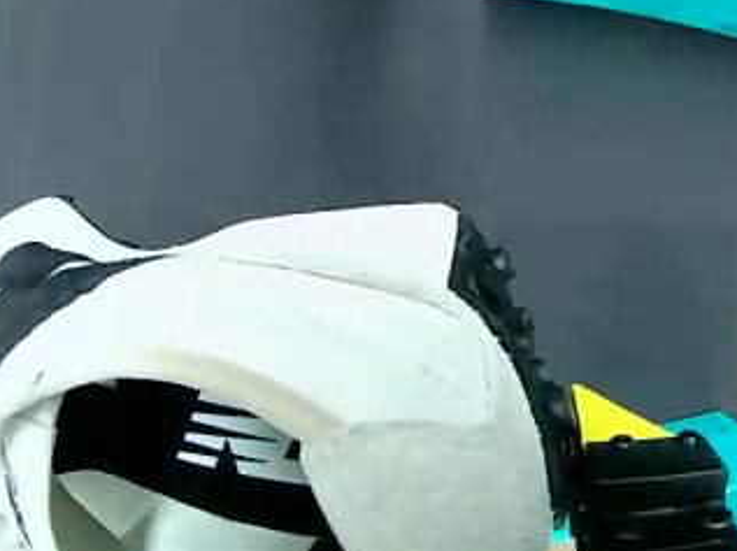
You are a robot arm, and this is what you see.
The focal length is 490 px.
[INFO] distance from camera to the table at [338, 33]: 37 centimetres.
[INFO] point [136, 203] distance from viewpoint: 41 centimetres.
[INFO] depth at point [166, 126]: 39 centimetres.
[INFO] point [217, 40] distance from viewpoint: 37 centimetres.
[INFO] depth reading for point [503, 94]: 37 centimetres.
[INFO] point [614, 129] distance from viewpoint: 37 centimetres.
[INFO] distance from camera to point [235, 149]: 39 centimetres.
